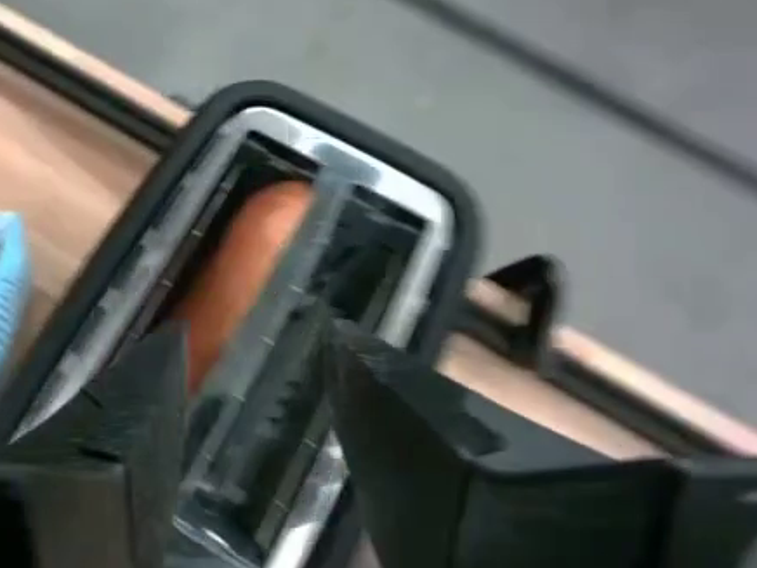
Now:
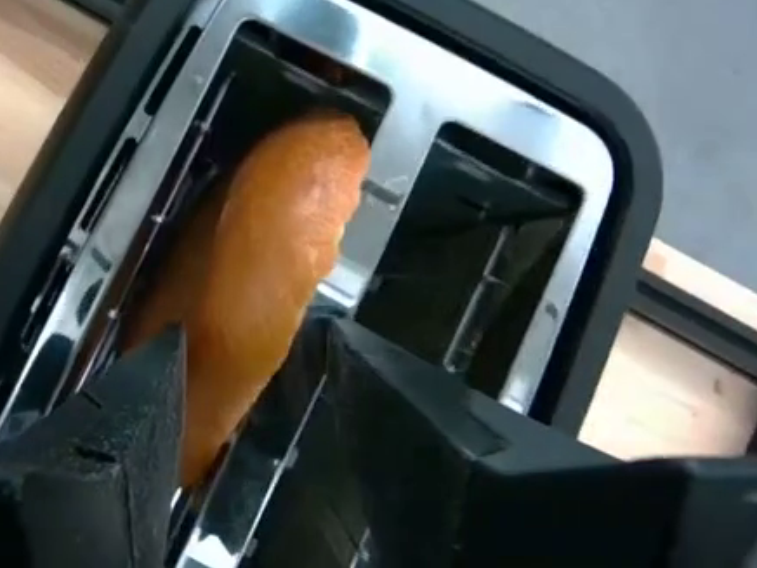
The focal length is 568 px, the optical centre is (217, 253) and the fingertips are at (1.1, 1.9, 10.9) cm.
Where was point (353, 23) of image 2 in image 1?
[309, 137]
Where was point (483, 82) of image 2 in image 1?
[376, 165]
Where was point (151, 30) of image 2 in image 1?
[199, 135]
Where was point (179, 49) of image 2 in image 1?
[211, 146]
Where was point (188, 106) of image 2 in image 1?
[216, 174]
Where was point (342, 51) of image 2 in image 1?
[303, 150]
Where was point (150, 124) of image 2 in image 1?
[197, 181]
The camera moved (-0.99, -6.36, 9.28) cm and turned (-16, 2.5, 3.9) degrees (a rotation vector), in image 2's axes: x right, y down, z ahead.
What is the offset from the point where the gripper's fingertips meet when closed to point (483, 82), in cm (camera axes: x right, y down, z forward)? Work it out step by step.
In image 1: (376, 165)
Lens distortion: small
With the camera's turn undone = (376, 165) rotated by (16, -2.5, -3.9) degrees = (350, -18)
Disparity in x = 350 − 483 = -133 px
Pixels from centre = 350 − 217 = 133 px
Depth = (focal length × move right − pixels from centre × move ahead) / disparity = (568 × (-0.99) − 133 × 9.28) / (-133) = (-562.32 − 1234.24) / (-133) = -1796.56 / (-133) = 13.5 cm
Right of the camera = (x − centre x) × depth / focal length = (483 − 217) × 13.5 / 568 = 6.3 cm
Down from the camera = (y − centre y) × depth / focal length = (82 − 253) × 13.5 / 568 = -4.1 cm
From the fingertips = (right, down, depth) − fingertips = (6.3, -4.1, 13.5) − (1.1, 1.9, 10.9) = (5.2, -6.0, 2.6) cm
Between the fingers? no
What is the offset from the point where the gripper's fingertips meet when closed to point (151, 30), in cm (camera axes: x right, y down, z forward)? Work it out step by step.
In image 1: (199, 135)
Lens distortion: small
With the camera's turn undone = (199, 135) rotated by (16, -2.5, -3.9) degrees = (156, -44)
Disparity in y = -44 − 30 = -74 px
Pixels from centre = -44 − 253 = -297 px
Depth = (focal length × move down − pixels from centre × move ahead) / disparity = (568 × (-6.36) − (-297) × 9.28) / (-74) = (-3612.48 − (-2756.16)) / (-74) = -856.32 / (-74) = 11.6 cm
Right of the camera = (x − centre x) × depth / focal length = (151 − 217) × 11.6 / 568 = -1.3 cm
Down from the camera = (y − centre y) × depth / focal length = (30 − 253) × 11.6 / 568 = -4.6 cm
From the fingertips = (right, down, depth) − fingertips = (-1.3, -4.6, 11.6) − (1.1, 1.9, 10.9) = (-2.4, -6.5, 0.7) cm
Between the fingers? no
